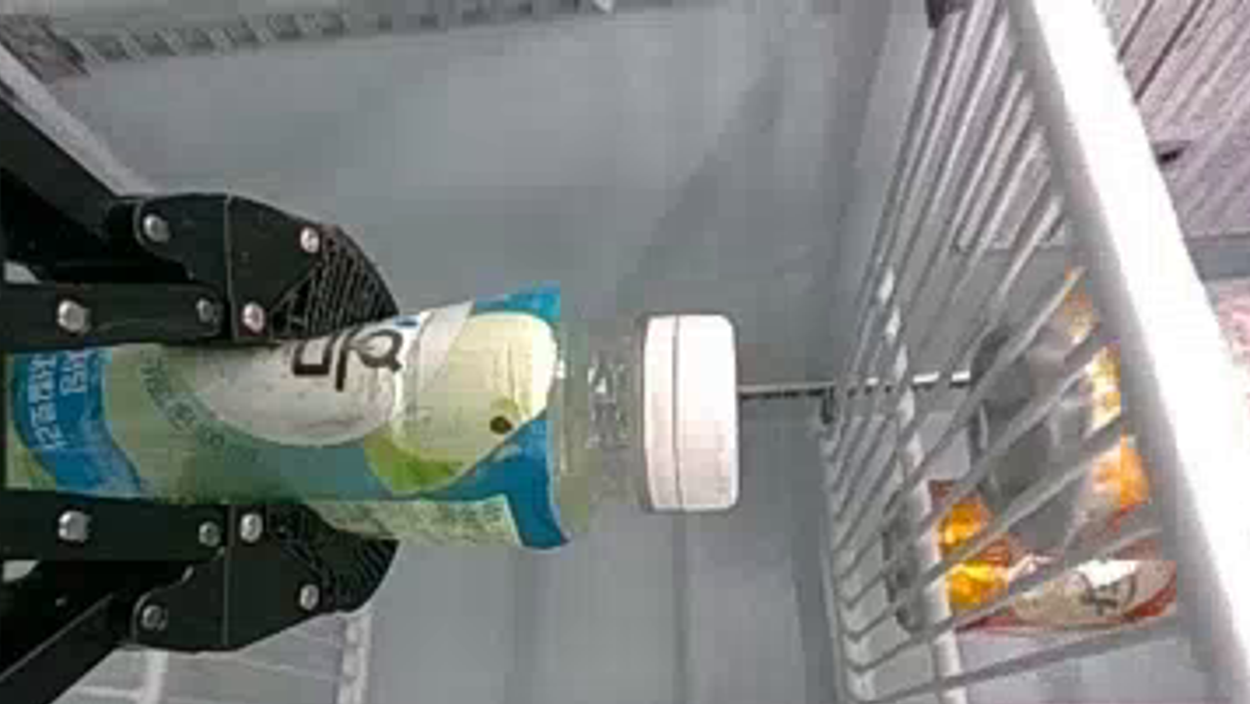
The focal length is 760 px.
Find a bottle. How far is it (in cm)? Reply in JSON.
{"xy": [456, 422], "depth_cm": 14.4}
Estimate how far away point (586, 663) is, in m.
0.449
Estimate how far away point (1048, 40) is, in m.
0.141
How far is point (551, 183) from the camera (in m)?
0.292
